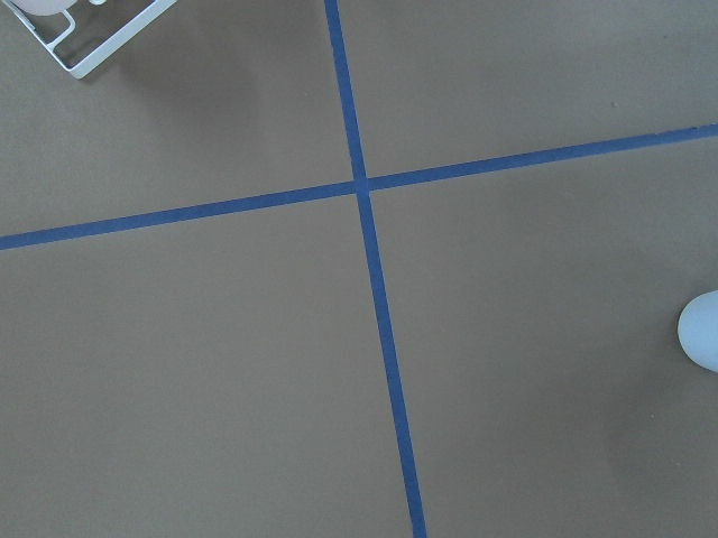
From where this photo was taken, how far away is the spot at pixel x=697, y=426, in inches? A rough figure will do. About 15 inches.
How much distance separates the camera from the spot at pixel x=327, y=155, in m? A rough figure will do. About 0.40 meters from the camera.
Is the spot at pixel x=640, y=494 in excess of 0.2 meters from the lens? yes
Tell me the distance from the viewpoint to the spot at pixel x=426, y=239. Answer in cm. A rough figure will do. 40 centimeters or so.
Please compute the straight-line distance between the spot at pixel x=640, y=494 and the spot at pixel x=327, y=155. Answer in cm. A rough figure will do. It's about 35 centimeters.
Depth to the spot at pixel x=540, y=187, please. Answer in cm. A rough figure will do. About 40 centimeters.
